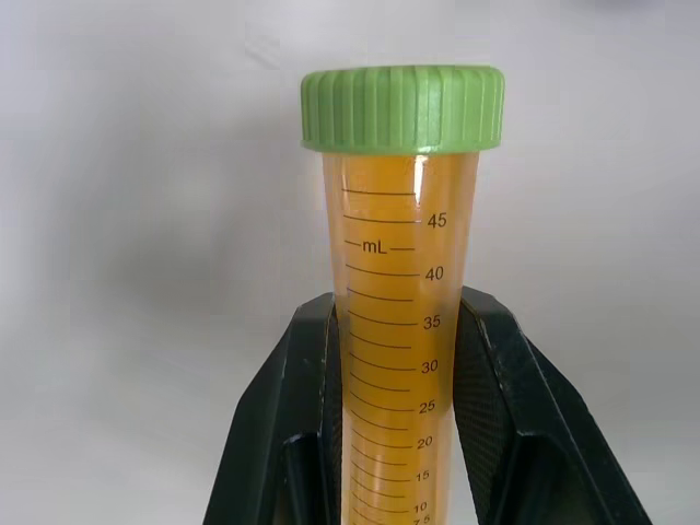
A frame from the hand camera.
camera-to-surface at (536, 419) distance	59 millimetres
depth reading for the surface at (359, 358)	83 millimetres
the orange-filled tube @ (401, 295) depth	75 millimetres
direct distance the surface at (476, 409)–the surface at (359, 358)	23 millimetres
measured depth of the surface at (485, 419)	68 millimetres
